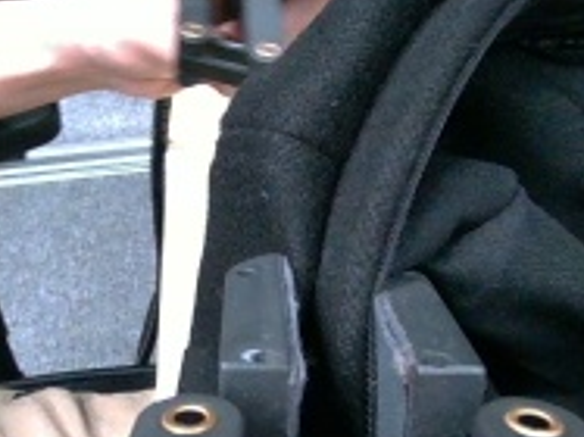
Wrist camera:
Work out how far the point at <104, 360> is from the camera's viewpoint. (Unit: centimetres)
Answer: around 98.1 cm
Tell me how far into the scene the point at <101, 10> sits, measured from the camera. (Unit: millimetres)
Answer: around 310 mm
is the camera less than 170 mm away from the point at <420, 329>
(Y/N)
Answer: Y
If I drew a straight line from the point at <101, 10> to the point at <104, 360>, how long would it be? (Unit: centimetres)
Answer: around 76.1 cm
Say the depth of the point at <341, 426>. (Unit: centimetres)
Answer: around 8.8 cm
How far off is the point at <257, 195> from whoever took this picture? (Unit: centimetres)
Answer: around 9.8 cm
